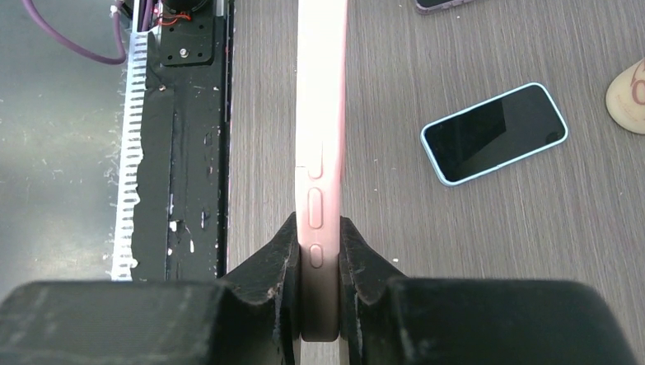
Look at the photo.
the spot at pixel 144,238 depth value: 422 mm
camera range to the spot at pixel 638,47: 405 mm
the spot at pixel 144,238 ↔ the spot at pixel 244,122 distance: 182 mm
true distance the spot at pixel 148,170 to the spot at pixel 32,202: 156 mm
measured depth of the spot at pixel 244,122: 441 mm
